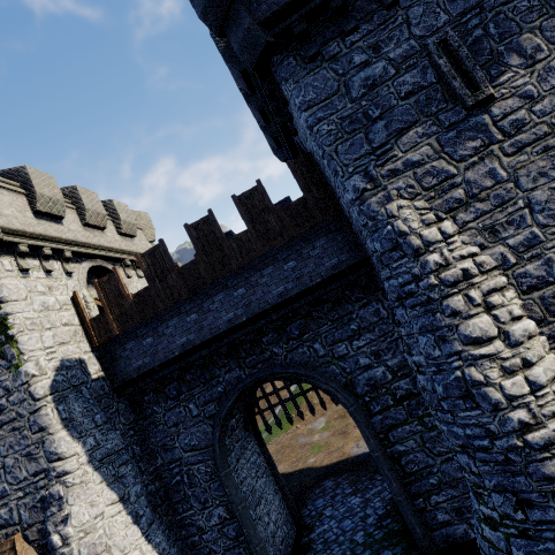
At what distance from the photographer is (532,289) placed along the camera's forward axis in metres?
8.00

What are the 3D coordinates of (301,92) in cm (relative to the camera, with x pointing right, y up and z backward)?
(54, 454, -911)

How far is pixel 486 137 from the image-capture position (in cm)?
827

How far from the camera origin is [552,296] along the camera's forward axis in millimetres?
7934

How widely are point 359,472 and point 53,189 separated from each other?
60.4 feet

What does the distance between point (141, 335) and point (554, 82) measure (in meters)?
13.0

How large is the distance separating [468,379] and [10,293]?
12489 mm

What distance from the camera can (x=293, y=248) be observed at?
1178 centimetres

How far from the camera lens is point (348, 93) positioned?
29.0 ft

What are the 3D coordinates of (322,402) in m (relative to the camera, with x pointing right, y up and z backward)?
(1.73, -4.95, -14.79)

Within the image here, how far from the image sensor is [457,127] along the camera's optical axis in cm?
838

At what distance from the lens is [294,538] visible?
48.9 ft

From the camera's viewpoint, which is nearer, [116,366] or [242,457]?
[116,366]

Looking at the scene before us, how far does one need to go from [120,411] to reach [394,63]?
13272 mm

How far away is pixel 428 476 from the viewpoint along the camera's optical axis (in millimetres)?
11261

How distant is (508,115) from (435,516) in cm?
1081

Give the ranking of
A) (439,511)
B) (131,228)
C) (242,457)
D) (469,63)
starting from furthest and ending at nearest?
1. (131,228)
2. (242,457)
3. (439,511)
4. (469,63)

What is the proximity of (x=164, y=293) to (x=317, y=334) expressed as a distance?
530 centimetres

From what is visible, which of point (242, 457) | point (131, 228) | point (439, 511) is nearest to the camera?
point (439, 511)

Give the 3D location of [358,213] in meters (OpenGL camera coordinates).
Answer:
(1.88, 1.51, -8.92)

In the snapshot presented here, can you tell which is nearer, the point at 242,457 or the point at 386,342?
the point at 386,342

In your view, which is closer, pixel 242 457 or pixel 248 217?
pixel 248 217

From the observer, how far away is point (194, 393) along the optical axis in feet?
41.7
